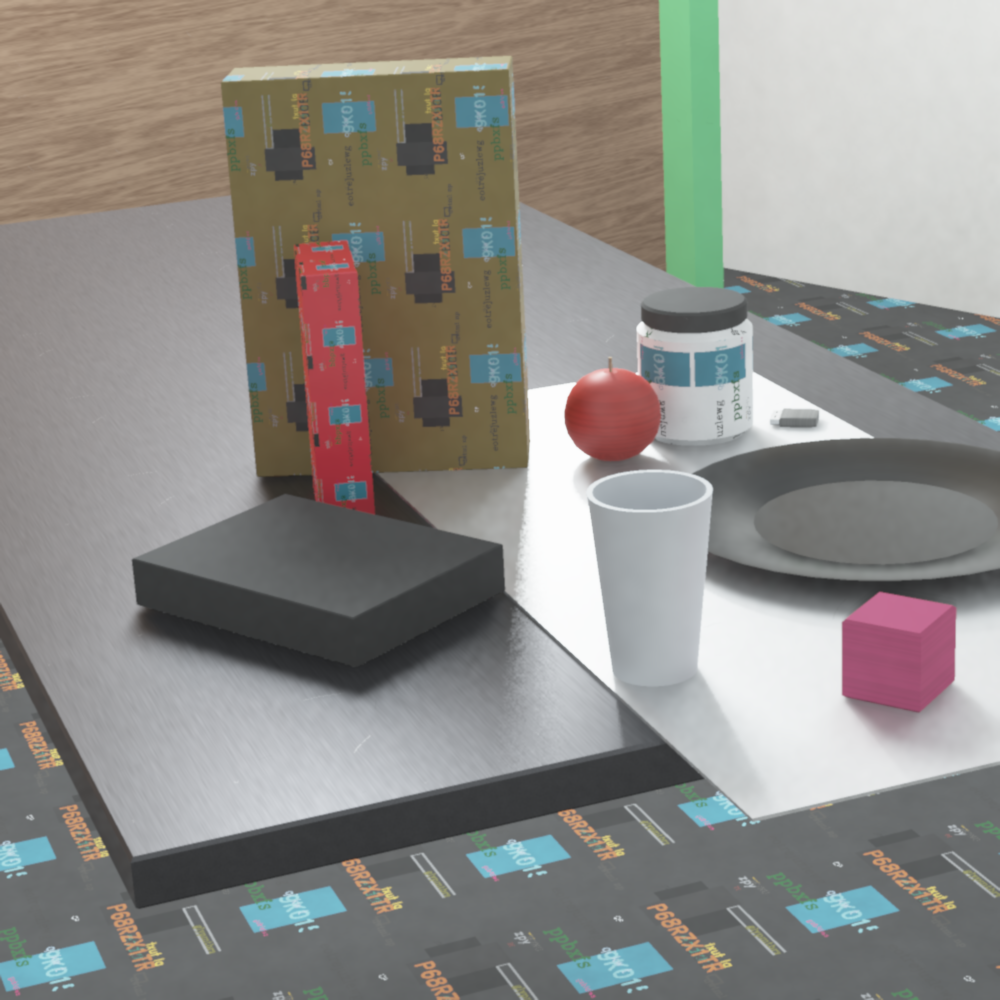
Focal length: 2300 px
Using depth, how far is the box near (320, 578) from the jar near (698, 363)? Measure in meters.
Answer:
Around 0.38 m.
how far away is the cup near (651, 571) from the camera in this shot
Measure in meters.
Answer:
1.20 m or so.
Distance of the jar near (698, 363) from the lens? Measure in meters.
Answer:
The jar near (698, 363) sits about 1.58 m away.
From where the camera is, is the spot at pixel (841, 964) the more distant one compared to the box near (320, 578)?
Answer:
Yes
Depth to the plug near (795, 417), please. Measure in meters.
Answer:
Approximately 1.63 m.
